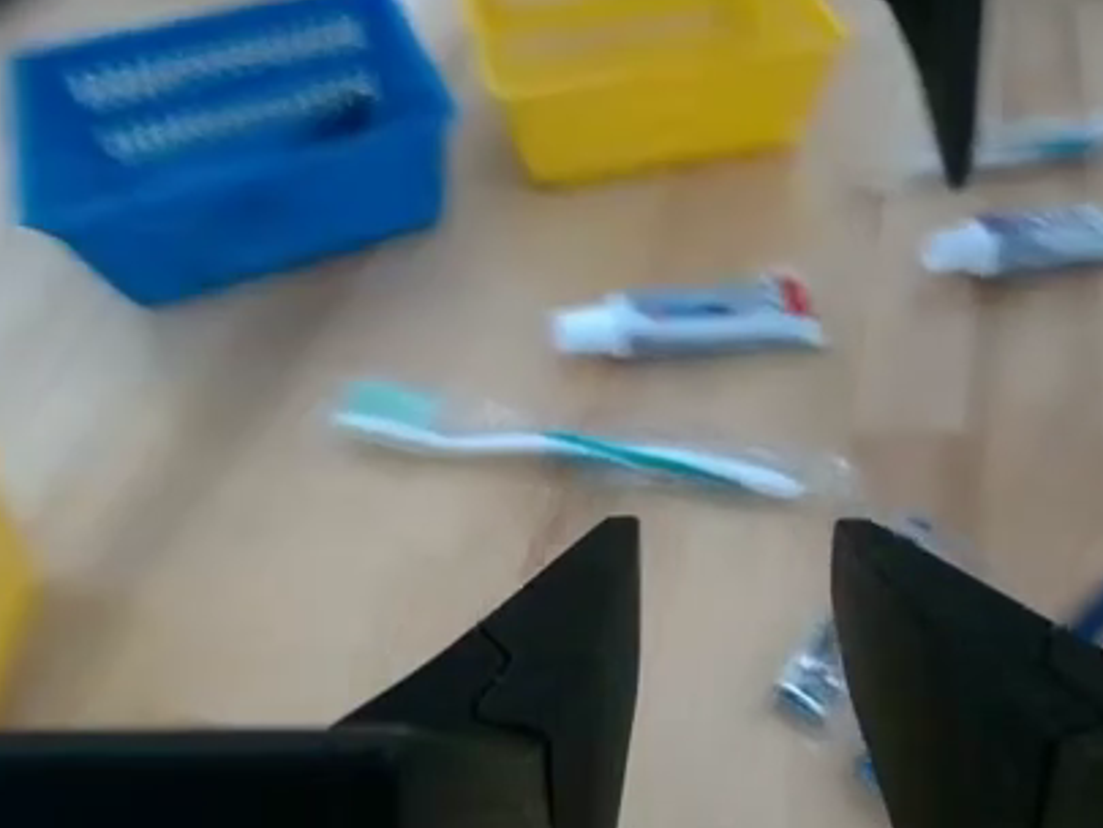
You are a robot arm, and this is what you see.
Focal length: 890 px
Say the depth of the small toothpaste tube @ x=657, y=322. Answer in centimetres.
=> ~32.0 centimetres
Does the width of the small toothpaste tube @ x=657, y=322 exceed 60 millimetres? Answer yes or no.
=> no
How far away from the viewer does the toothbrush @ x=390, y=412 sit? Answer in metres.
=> ~0.301 metres
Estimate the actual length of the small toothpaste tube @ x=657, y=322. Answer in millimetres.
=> ~99 millimetres
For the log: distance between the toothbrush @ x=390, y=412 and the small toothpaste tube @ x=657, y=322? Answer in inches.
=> ~3.9 inches
